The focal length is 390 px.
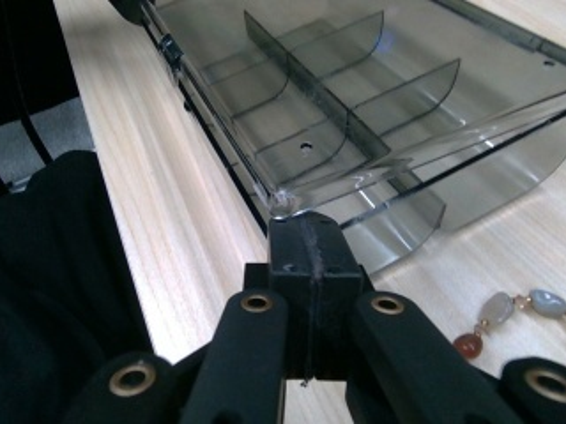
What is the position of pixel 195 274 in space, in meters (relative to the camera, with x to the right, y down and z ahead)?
(-0.037, 0.027, 0.162)

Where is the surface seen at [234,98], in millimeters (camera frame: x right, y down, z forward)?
(-29, -67, 225)

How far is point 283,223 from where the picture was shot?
93mm

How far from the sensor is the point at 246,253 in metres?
0.17

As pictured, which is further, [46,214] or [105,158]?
[46,214]

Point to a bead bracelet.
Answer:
(542, 322)

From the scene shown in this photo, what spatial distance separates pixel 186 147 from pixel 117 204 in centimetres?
4.8

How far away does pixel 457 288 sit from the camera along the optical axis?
0.14 metres

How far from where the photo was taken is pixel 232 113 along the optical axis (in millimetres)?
217

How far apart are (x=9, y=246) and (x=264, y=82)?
8.54 inches

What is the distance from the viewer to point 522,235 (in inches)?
6.03

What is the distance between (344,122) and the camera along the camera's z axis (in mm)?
201

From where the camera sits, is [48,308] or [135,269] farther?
[48,308]

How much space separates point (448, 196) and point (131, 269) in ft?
0.43

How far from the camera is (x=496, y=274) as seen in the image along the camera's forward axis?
145 millimetres

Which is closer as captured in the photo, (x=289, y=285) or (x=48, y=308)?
(x=289, y=285)

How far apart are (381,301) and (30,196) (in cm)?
31.1

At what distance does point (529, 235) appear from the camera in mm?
153
